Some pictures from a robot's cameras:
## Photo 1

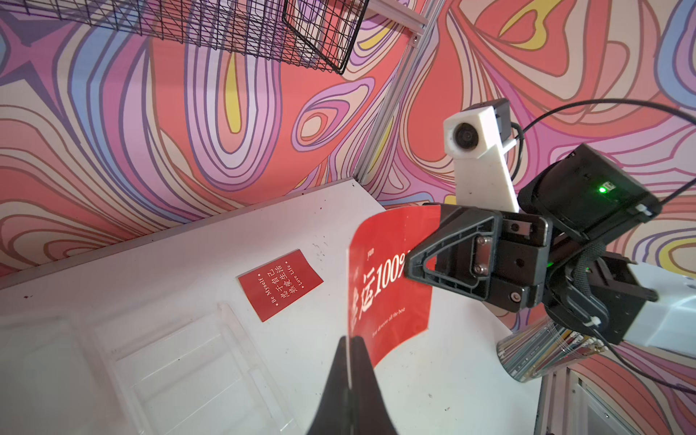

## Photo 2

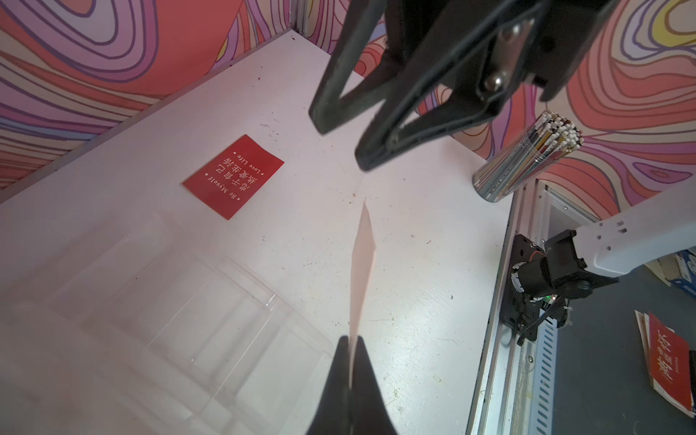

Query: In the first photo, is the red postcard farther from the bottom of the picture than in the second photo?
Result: no
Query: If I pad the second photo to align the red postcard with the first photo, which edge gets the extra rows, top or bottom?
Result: top
